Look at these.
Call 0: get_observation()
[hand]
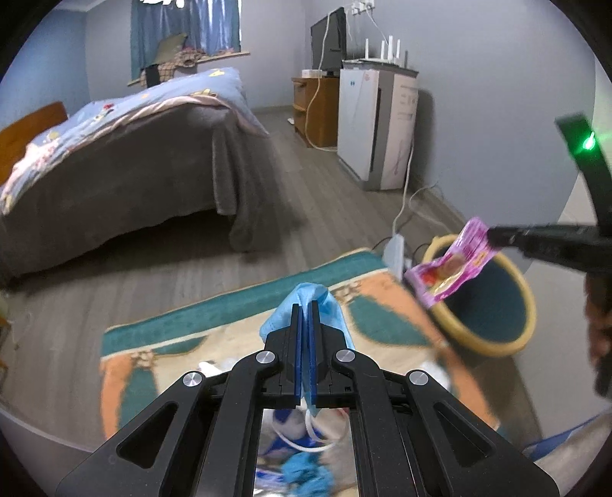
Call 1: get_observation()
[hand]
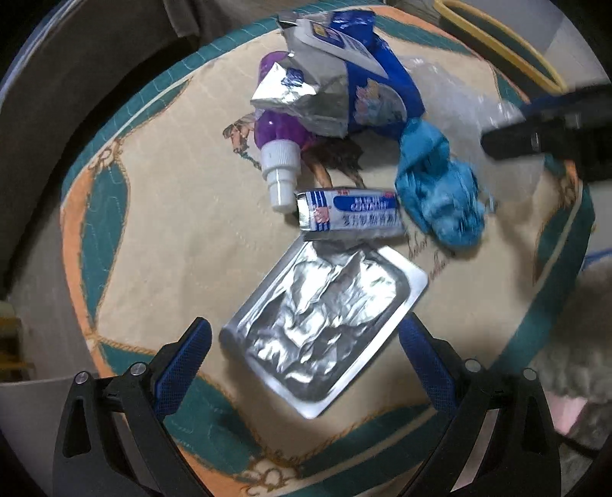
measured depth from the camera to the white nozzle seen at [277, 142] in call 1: 11.5 cm
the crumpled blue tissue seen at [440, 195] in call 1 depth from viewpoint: 9.9 cm
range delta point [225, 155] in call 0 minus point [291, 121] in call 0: -153.4 cm
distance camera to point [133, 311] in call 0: 56.6 cm
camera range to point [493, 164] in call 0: 57.4 cm
